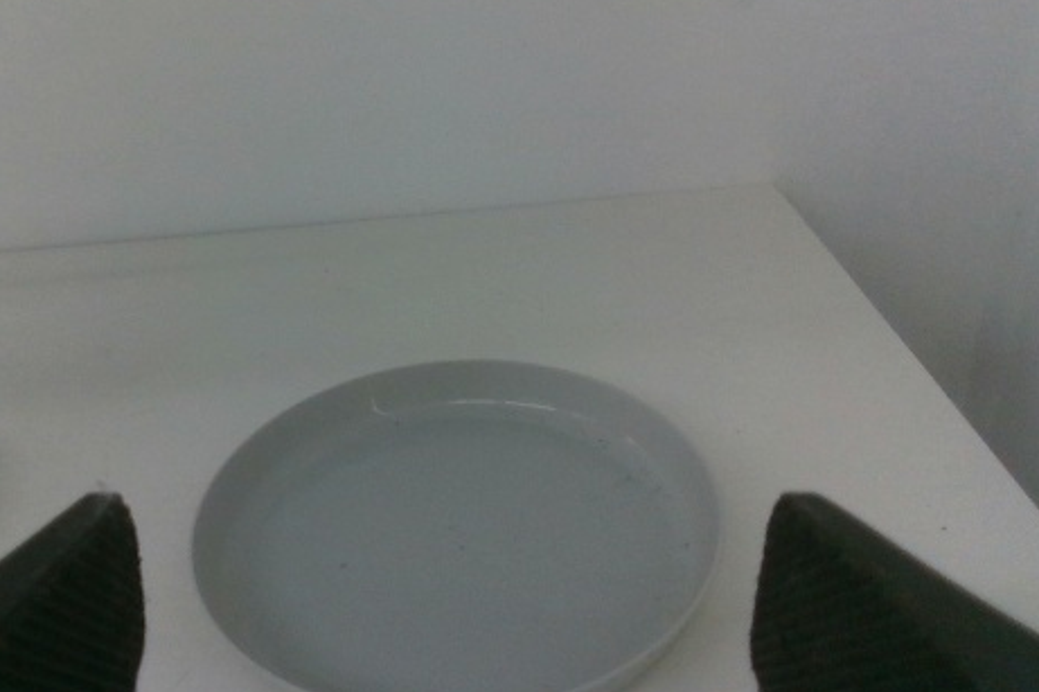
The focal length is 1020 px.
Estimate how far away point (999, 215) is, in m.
0.64
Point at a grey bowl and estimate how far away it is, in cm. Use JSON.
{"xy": [456, 528], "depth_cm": 37.6}
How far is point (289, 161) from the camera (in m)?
0.63
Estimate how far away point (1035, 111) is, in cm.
59.2
